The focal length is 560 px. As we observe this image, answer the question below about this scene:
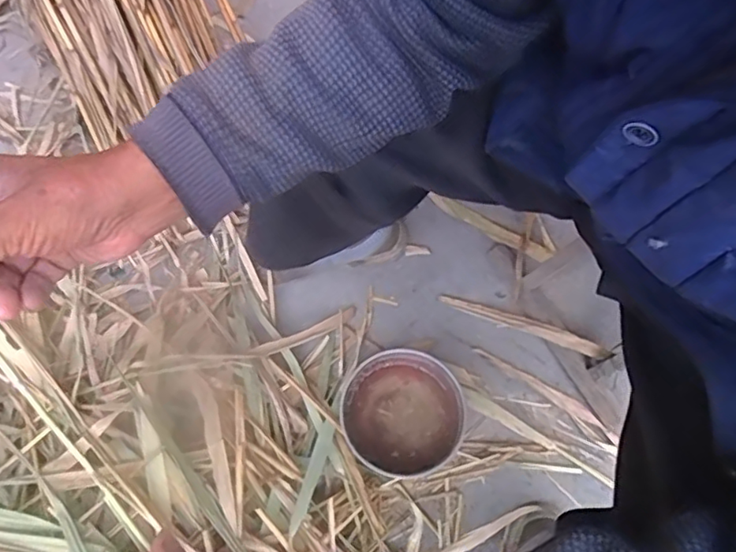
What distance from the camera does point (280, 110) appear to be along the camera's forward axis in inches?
12.97

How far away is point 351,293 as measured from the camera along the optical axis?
85.5 cm

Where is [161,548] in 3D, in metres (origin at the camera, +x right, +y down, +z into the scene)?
(-0.117, 0.154, 0.311)

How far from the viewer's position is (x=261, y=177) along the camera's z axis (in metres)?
0.341

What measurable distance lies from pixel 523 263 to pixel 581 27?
1.966 feet

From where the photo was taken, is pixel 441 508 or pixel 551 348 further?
pixel 551 348

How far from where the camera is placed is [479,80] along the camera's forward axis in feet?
1.272

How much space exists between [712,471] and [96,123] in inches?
29.94

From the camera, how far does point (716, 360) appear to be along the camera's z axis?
0.364 meters

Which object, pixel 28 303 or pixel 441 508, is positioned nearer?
pixel 28 303

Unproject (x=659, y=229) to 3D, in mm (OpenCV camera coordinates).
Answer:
(134, -21, 270)

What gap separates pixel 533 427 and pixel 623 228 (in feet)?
1.862

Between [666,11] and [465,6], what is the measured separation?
12.9 centimetres

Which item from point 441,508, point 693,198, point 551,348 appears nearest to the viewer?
point 693,198

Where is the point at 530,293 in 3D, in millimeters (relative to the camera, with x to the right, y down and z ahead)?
(240, 26, 852)

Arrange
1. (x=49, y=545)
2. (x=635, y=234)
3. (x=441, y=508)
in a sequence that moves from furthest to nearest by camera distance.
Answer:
1. (x=441, y=508)
2. (x=49, y=545)
3. (x=635, y=234)

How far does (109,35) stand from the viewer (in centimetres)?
66.7

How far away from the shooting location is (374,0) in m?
0.337

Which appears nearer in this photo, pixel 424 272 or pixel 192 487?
pixel 192 487

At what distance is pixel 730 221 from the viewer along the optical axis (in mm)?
229

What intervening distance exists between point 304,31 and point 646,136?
200 mm

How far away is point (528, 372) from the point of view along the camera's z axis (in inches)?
32.48

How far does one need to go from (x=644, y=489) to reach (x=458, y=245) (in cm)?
54.5
